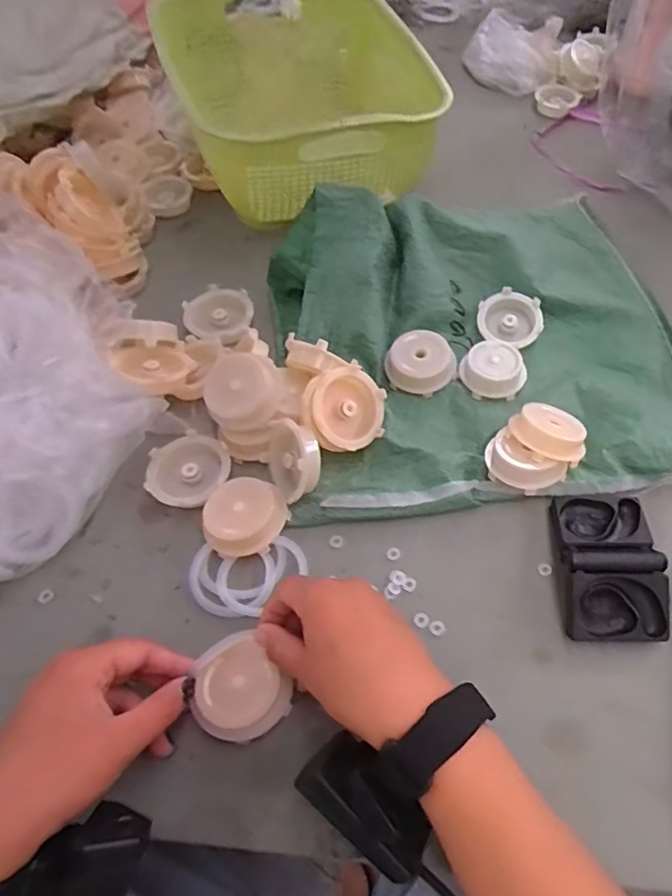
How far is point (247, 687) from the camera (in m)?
0.319
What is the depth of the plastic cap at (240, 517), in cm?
38.0
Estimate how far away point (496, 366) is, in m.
0.443
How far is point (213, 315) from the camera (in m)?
0.473
